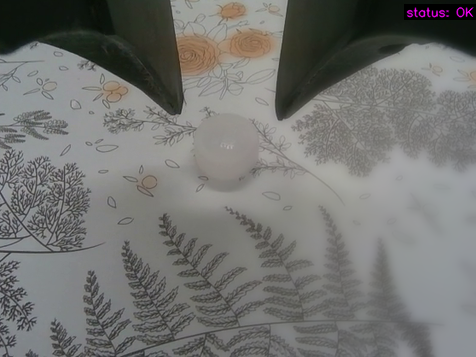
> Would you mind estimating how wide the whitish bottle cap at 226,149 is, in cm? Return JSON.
{"answer_cm": 3.3}
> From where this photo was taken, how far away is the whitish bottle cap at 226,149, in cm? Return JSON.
{"answer_cm": 17.2}
